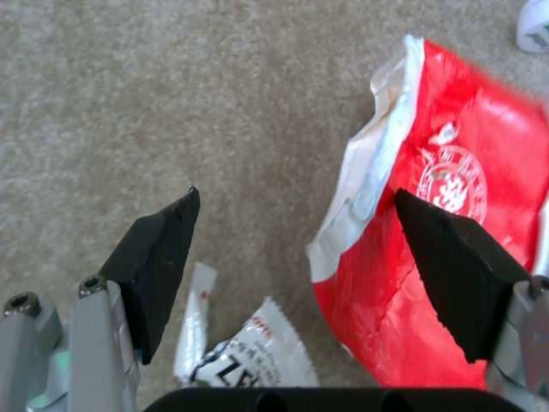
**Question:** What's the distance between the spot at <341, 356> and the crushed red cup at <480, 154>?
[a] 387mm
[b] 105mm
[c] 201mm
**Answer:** b

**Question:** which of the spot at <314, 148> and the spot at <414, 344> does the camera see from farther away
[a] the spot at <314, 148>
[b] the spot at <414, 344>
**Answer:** a

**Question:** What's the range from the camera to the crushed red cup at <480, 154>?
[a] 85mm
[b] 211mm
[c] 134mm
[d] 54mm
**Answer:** c

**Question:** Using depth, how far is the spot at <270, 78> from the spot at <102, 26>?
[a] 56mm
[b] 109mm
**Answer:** b

